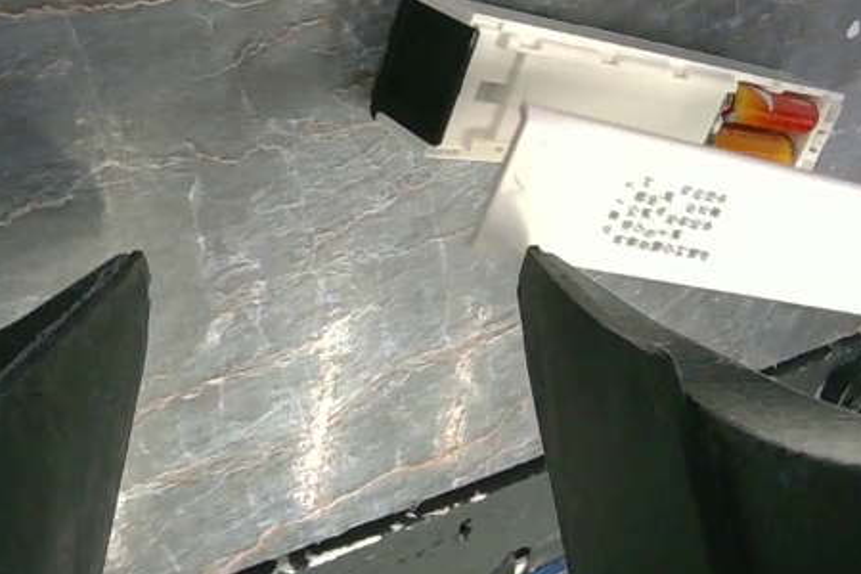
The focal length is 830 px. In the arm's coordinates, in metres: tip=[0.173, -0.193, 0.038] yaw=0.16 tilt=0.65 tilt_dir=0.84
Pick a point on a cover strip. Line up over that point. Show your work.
Cover strip: at (729, 234)
Where the gripper would land: (258, 200)
Offset right in the image ≈ 0.072 m
Offset up in the image ≈ 0.002 m
Image right, in the arm's axes = (cos(yaw), sin(yaw)) = (cos(0.16), sin(0.16)) = (0.987, 0.159)
Image up, in the arm's axes = (-sin(yaw), cos(yaw)) = (-0.159, 0.987)
Move = offset right × image right + offset up × image up = 0.072 × (0.987, 0.159) + 0.002 × (-0.159, 0.987) = (0.071, 0.013) m
Target = tip + move = (0.173, -0.193) + (0.071, 0.013) = (0.244, -0.180) m
Length of the move = √(0.071² + 0.013²) = 0.072 m
Lined up already (within 0.02 m)? 0.072 ≥ 0.02, so no
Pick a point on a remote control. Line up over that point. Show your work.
Remote control: at (594, 73)
Where the gripper would land: (258, 200)
Offset right in the image ≈ 0.066 m
Offset up in the image ≈ 0.024 m
Image right, in the arm's axes = (cos(yaw), sin(yaw)) = (cos(0.16), sin(0.16)) = (0.987, 0.159)
Image up, in the arm's axes = (-sin(yaw), cos(yaw)) = (-0.159, 0.987)
Move = offset right × image right + offset up × image up = 0.066 × (0.987, 0.159) + 0.024 × (-0.159, 0.987) = (0.061, 0.034) m
Target = tip + move = (0.173, -0.193) + (0.061, 0.034) = (0.234, -0.159) m
Length of the move = √(0.061² + 0.034²) = 0.070 m
Lined up already (within 0.02 m)? 0.070 ≥ 0.02, so no
